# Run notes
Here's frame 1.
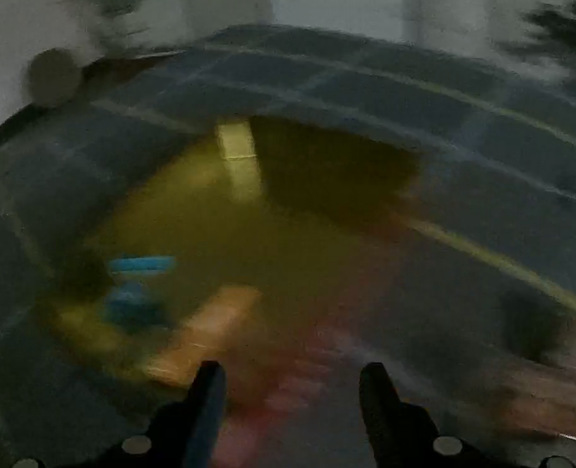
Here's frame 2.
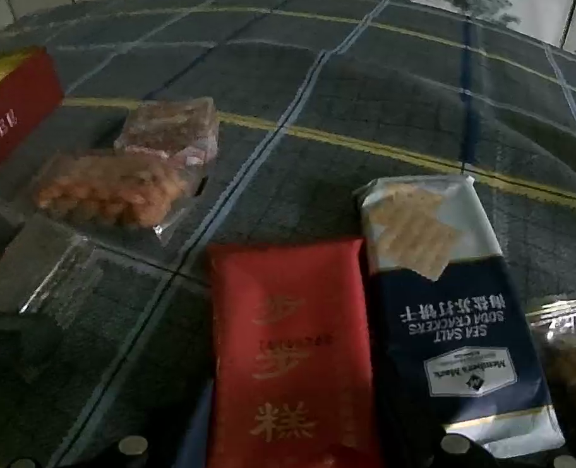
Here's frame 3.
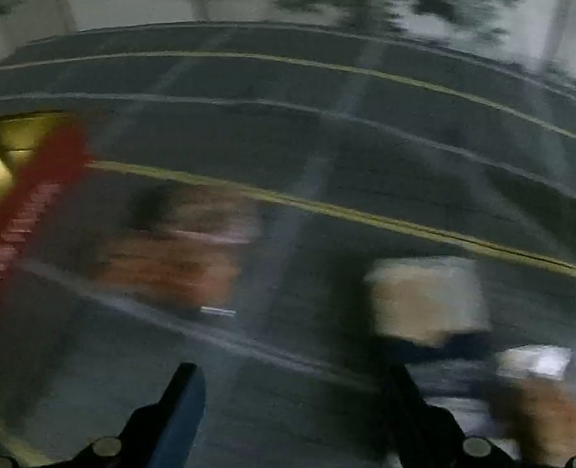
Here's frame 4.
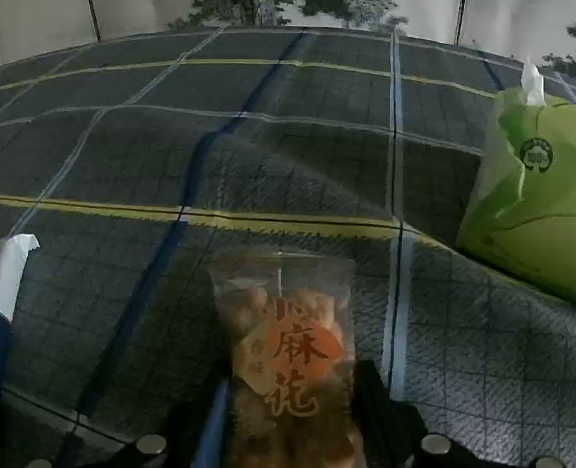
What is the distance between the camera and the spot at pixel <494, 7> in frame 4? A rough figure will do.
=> 729 mm
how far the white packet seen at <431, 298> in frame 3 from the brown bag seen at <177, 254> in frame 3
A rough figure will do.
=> 145 mm
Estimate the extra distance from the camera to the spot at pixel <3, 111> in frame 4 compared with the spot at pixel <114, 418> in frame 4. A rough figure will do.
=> 220 mm
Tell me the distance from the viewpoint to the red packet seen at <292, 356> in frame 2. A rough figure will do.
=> 112 mm
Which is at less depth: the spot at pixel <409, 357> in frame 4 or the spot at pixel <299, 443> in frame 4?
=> the spot at pixel <299, 443> in frame 4
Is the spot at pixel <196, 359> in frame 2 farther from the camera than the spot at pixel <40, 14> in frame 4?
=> no
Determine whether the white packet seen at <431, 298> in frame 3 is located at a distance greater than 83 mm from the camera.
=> yes
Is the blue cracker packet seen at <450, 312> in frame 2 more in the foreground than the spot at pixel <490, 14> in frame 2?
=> yes
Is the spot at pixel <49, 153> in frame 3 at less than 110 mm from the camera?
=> no
